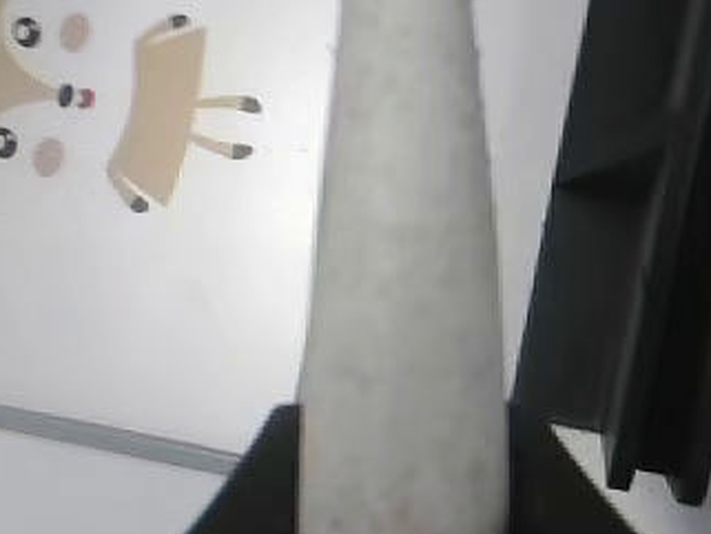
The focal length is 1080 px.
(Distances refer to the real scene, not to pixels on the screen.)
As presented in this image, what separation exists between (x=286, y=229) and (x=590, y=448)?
4.73 inches

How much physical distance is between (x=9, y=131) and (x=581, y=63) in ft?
0.632

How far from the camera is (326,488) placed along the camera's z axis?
9.7 centimetres

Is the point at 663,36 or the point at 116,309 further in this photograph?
the point at 116,309

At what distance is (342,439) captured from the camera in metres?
0.098

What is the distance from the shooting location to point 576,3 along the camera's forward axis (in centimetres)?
34.4

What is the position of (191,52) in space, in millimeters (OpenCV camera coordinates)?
(-54, -71, 365)

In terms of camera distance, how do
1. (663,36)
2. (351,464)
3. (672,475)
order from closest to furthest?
(351,464)
(672,475)
(663,36)

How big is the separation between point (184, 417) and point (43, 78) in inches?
4.89

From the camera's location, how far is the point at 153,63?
0.367 m

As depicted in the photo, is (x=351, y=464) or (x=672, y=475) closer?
(x=351, y=464)

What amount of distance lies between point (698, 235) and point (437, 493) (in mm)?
155

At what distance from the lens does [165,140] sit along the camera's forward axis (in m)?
0.366

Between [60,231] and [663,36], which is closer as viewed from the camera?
[663,36]

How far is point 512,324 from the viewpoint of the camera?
34.6 centimetres

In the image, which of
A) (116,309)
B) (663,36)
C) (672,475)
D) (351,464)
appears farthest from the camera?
(116,309)

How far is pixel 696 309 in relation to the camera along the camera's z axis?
0.233 m

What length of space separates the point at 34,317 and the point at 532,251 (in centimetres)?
16.9

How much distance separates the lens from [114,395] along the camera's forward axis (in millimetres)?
368

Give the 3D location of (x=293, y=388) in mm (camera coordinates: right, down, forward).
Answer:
(-20, 40, 355)

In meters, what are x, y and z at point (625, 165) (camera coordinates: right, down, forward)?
(0.068, -0.025, 0.268)

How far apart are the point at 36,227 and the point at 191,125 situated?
64mm

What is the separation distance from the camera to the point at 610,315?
33.7 cm
